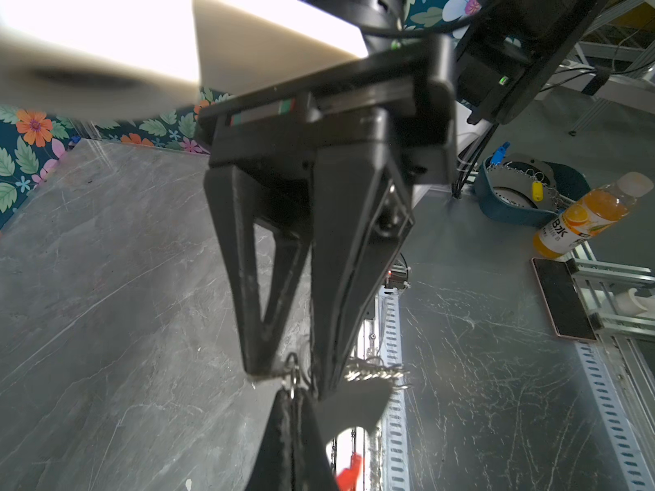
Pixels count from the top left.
Input: How much distance lies between the surface at (x=412, y=96) and the surface at (x=215, y=219), point to point (centimeters)?
Output: About 8.0 cm, straight-line.
Input: How much distance lies between the surface at (x=580, y=65) and the surface at (x=177, y=224), point to point (centimeters)?
Output: About 81.2 cm, straight-line.
Input: How much distance lies between the surface at (x=590, y=73) and the surface at (x=617, y=397), point to point (centimeters)?
Output: About 53.5 cm, straight-line.
Input: Estimate depth: the surface at (x=580, y=65). Measure in centimeters.
Output: The camera is 53.9 cm from the surface at (x=580, y=65).
Input: Which one is farther, camera-wise: the surface at (x=412, y=96) or the surface at (x=617, y=397)?
Output: The surface at (x=617, y=397), it's more distant.
